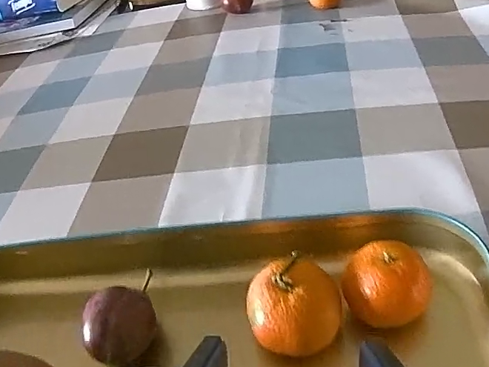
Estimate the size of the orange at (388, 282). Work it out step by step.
Actual size ≈ 3.9 cm
Edge pixels: (347, 303), (425, 264)
Apparent size = √((425 − 347)² + (303 − 264)²) = 87 px
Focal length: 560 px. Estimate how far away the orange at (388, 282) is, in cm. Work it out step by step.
Depth = focal length × actual size ÷ apparent size = 560 × 3.9 ÷ 87 = 25.1 cm
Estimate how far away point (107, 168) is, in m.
0.384
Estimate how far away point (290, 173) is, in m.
0.352
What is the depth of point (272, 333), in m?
0.232
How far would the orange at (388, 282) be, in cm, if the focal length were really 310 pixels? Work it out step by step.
Depth = focal length × actual size ÷ apparent size = 310 × 3.9 ÷ 87 = 13.9 cm
